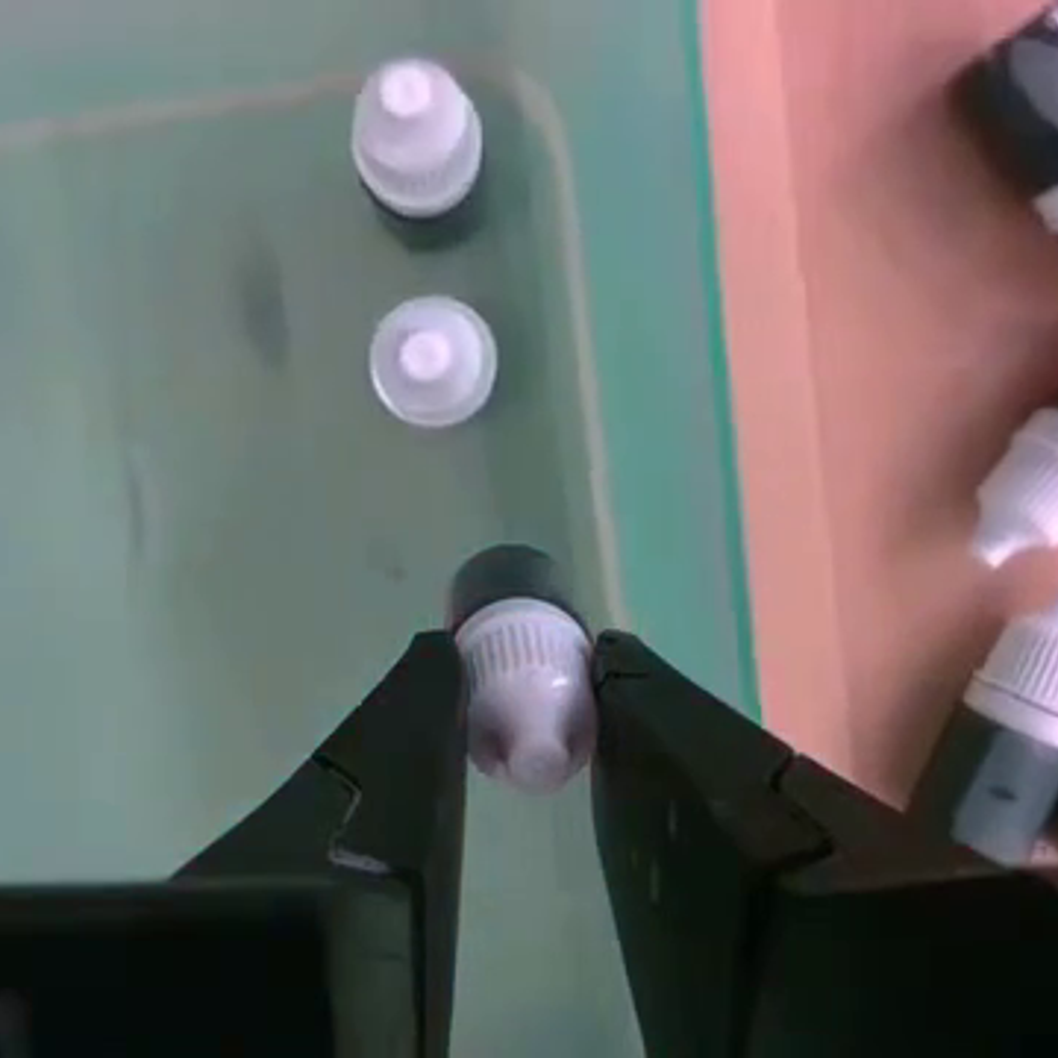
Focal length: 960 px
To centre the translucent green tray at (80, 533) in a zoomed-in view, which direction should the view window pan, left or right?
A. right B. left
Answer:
B. left
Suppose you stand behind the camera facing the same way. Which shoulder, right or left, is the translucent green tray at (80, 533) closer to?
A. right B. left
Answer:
B. left
